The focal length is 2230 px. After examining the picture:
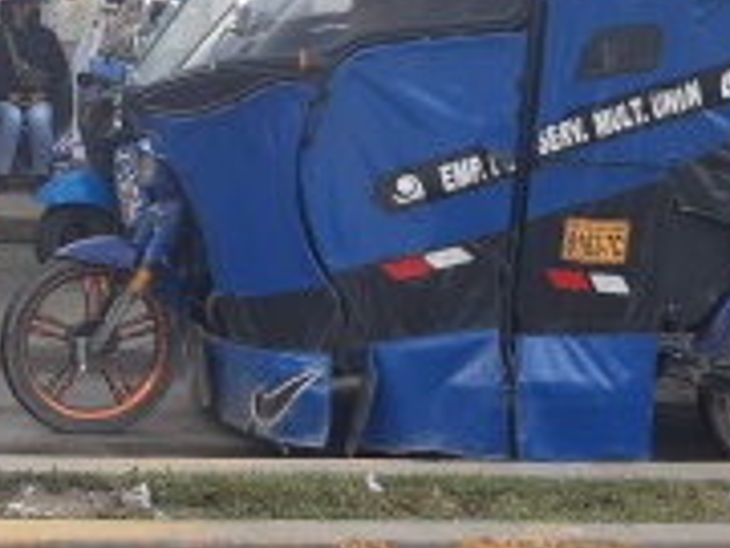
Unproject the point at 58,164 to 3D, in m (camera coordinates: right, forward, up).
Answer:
(-2.16, 15.70, 0.77)

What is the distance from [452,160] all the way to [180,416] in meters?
1.84

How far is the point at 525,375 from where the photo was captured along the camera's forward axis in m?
7.89

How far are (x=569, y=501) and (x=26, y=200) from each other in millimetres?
9053

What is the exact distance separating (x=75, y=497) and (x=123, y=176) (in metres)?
2.97

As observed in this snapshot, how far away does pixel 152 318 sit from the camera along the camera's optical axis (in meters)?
8.22

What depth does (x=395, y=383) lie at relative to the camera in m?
7.81

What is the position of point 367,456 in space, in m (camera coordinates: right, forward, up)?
(0.00, 7.92, -0.64)

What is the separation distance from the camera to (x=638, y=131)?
7.94 m

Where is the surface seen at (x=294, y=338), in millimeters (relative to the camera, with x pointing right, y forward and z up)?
(-247, 7787, -225)

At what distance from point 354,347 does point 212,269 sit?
1.88ft

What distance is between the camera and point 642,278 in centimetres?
804

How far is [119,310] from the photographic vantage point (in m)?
8.16

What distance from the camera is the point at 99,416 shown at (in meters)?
8.33

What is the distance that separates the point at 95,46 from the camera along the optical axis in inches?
606

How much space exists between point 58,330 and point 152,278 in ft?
1.41

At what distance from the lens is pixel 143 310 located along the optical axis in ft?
26.9
